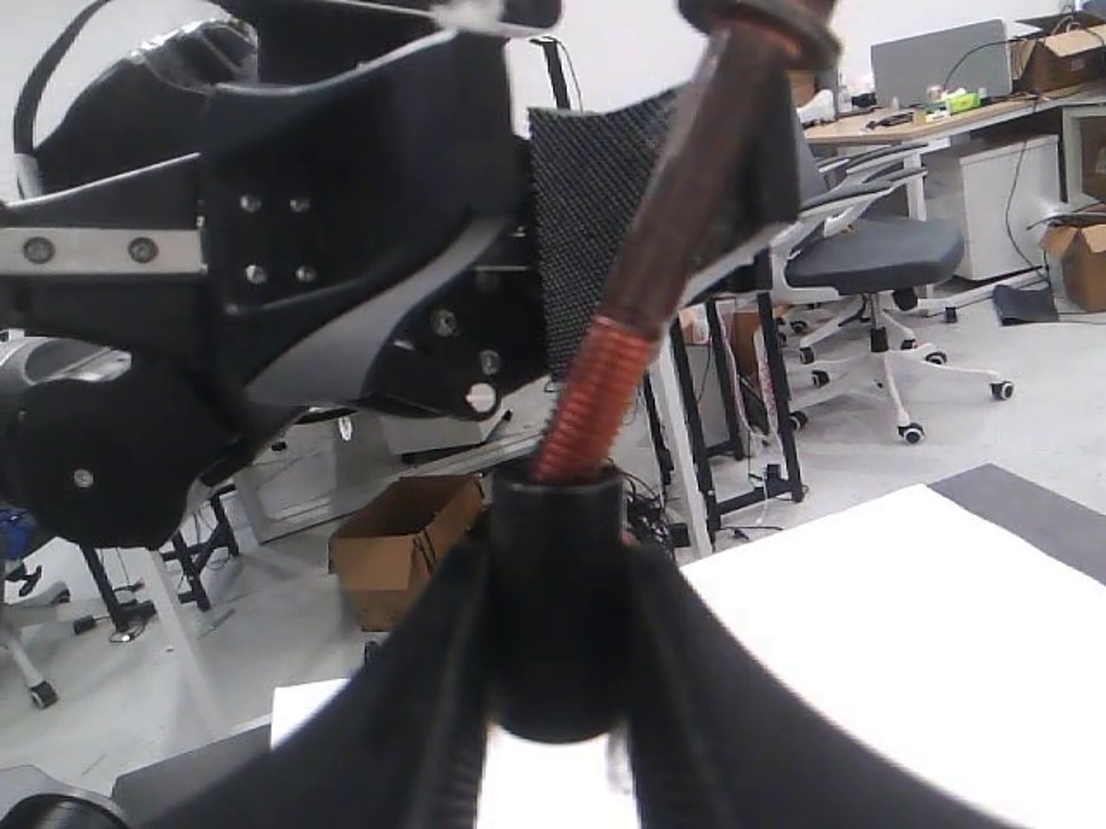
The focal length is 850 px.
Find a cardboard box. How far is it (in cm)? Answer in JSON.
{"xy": [386, 551], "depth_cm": 199.9}
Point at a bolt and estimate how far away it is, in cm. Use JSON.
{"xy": [144, 249], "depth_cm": 16.4}
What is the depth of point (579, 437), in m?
0.105
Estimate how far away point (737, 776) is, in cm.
6.6
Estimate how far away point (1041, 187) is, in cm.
330.4
